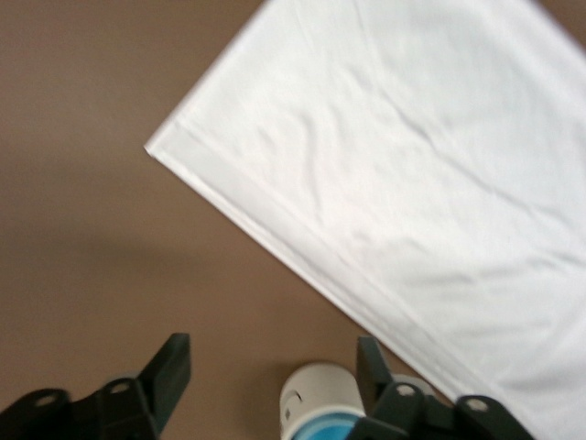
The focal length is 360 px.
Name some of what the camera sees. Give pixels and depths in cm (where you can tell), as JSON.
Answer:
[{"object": "mug", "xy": [316, 395], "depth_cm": 31.8}, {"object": "blue cup", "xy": [322, 429]}]

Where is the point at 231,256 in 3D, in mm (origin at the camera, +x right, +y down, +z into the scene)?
(-65, 32, 357)

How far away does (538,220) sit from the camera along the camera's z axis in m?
0.37

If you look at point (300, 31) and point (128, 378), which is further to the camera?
point (300, 31)

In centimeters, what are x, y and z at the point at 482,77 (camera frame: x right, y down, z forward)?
(18.9, -14.8, 35.5)

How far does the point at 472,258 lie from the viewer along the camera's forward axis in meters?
0.37

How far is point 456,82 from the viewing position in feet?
1.16

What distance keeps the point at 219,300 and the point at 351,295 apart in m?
0.14

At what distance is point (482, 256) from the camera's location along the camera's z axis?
373 millimetres

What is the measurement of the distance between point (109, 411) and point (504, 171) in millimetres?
393

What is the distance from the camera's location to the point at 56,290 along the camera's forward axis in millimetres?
348

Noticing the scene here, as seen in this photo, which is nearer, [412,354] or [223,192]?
[223,192]

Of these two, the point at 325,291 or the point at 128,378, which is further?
the point at 325,291

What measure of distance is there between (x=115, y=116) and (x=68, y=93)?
0.157ft

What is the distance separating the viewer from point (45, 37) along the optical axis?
12.80 inches

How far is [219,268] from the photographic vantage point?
1.174ft

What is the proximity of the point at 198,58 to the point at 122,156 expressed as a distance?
0.390 feet

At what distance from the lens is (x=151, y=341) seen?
36.0 centimetres
